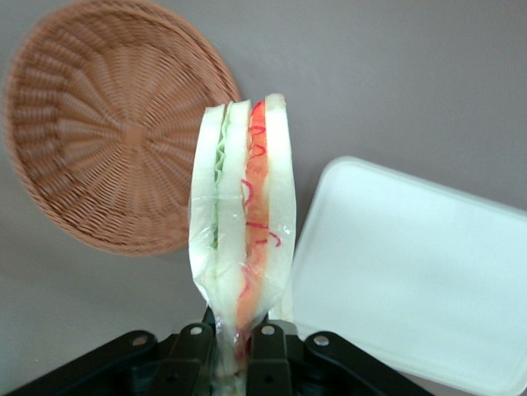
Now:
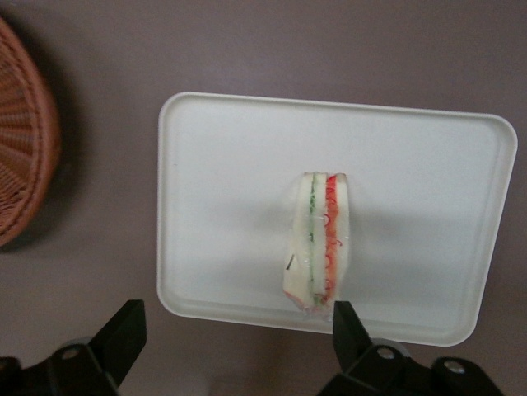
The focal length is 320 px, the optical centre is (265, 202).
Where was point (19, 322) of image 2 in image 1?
[136, 309]
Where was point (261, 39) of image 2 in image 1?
[425, 128]
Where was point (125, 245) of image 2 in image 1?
hidden
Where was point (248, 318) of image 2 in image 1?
hidden
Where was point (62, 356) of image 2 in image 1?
on the gripper
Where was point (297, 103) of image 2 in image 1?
[439, 187]
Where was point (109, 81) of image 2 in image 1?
hidden
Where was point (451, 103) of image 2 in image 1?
out of view
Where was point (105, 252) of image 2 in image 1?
hidden
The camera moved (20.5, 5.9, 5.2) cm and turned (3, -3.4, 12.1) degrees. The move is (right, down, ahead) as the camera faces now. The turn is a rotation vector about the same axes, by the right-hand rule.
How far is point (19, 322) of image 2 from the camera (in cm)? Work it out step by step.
Match in image 1: (136, 309)
Lens distortion: small
Corrected for the turn = (136, 309) rotated by (-3, 3.4, -12.1) degrees = (182, 348)
Shift in x = 182 − 19 = 163 px
Pixels from centre = 182 − 265 = -83 px
Depth = (focal length × move right − pixels from centre × move ahead) ÷ shift = (320 × 20.5 − (-83) × 5.2) ÷ 163 = (6560 − (-431.6)) ÷ 163 = 6991.6 ÷ 163 = 42.9 cm
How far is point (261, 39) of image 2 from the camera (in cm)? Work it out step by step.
Match in image 1: (425, 128)
Lens distortion: small
Corrected for the turn = (425, 128) rotated by (-3, 3.4, -12.1) degrees = (429, 109)
Shift in x = 429 − 261 = 168 px
Pixels from centre = 429 − 265 = 164 px
Depth = (focal length × move right − pixels from centre × move ahead) ÷ shift = (320 × 20.5 − 164 × 5.2) ÷ 168 = (6560 − 852.8) ÷ 168 = 5707.2 ÷ 168 = 34.0 cm
